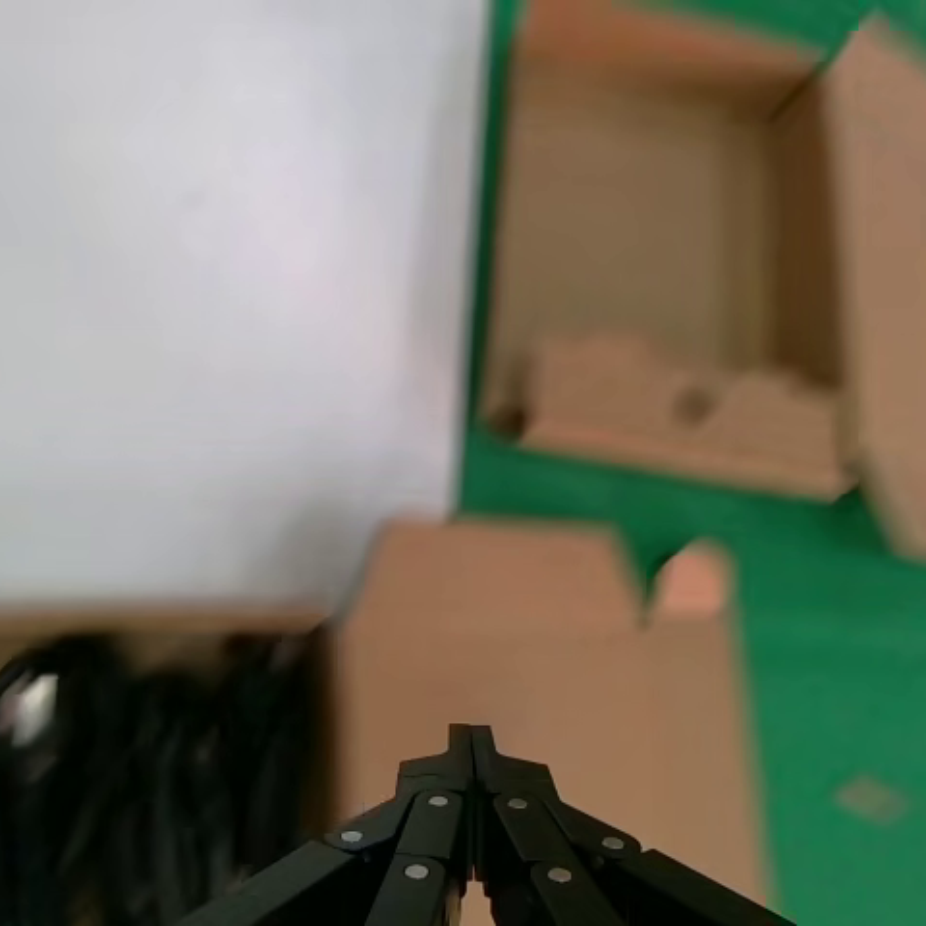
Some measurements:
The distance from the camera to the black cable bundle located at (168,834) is 255 mm.
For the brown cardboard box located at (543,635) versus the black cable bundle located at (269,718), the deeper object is the brown cardboard box.
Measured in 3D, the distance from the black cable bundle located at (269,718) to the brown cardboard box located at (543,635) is 128 mm.
